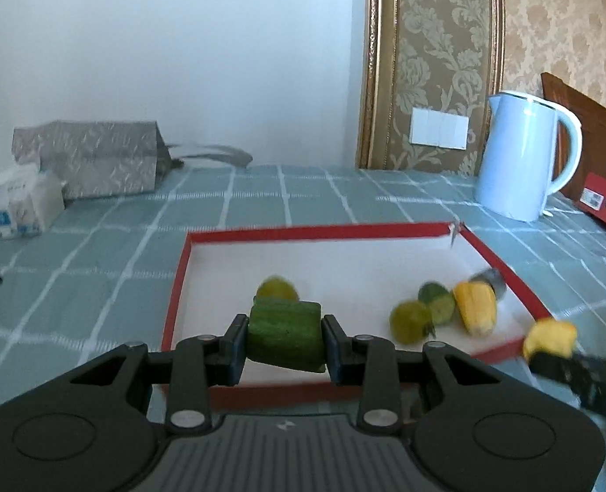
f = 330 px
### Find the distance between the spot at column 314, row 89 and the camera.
73.4cm

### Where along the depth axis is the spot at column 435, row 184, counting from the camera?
63.5cm

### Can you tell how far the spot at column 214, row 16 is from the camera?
61.2cm

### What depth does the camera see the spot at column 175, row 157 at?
58.8cm

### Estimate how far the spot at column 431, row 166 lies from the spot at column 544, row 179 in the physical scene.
33.0cm

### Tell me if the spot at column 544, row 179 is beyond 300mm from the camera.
yes

